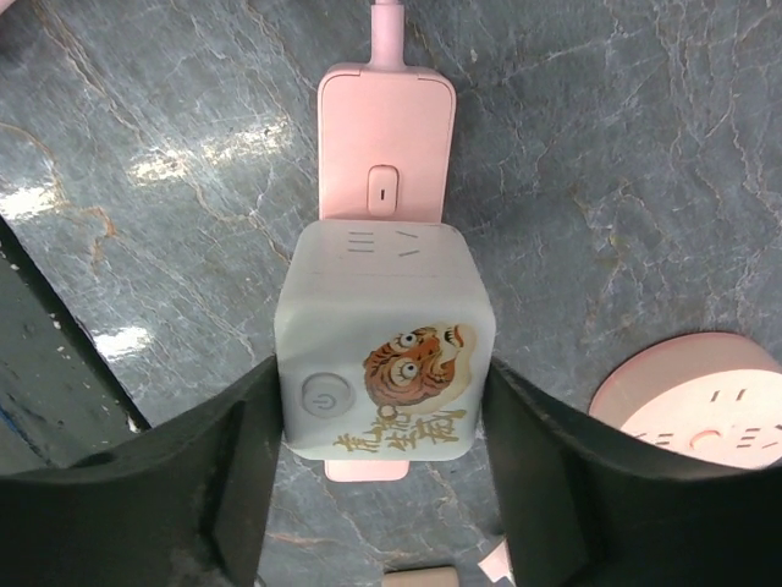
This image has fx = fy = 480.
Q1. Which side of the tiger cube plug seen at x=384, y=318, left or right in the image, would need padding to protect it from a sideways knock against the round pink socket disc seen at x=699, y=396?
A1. Right

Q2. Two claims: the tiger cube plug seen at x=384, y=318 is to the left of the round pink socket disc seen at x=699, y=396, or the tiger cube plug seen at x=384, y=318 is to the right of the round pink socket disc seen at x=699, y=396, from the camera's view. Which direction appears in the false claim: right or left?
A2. Right

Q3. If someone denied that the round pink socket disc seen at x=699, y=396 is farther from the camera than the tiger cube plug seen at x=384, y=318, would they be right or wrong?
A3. Wrong

